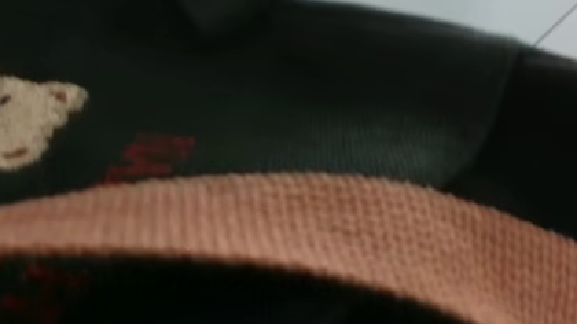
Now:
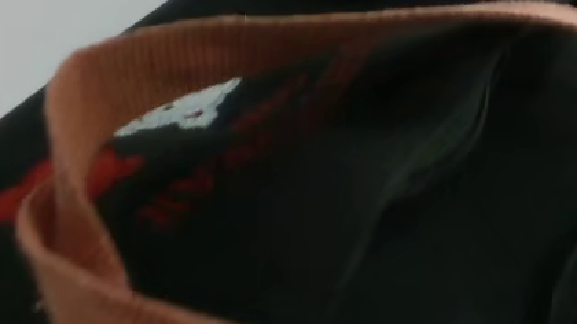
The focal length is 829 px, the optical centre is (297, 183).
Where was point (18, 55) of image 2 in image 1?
out of view
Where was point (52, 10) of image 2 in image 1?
out of view
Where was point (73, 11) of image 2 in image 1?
out of view
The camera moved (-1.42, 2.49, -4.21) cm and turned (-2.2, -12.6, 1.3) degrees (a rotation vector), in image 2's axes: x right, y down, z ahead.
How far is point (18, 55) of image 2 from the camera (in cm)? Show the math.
In image 1: out of view, so can't triangulate
Depth ≈ 83.3 cm
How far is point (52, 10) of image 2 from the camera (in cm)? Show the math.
In image 1: out of view, so can't triangulate
Depth ≈ 82.6 cm
